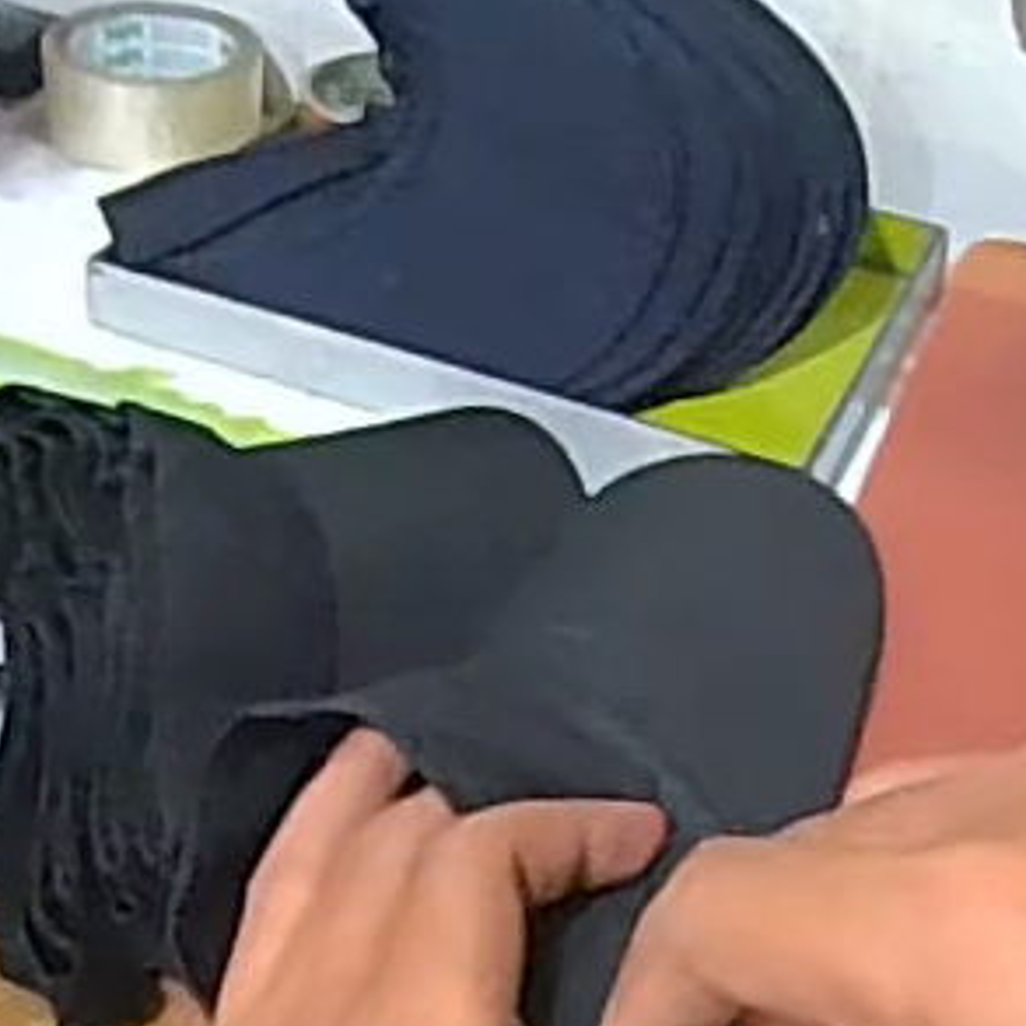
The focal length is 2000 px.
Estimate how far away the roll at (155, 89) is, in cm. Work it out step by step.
Edge pixels: (42, 89), (271, 89)
Real size ≈ 10.7 cm
Apparent size = 271 - 42 = 229 px
Distance from the camera = focal length · real size / apparent size = 2000 · 10.7 / 229 = 93.4 cm
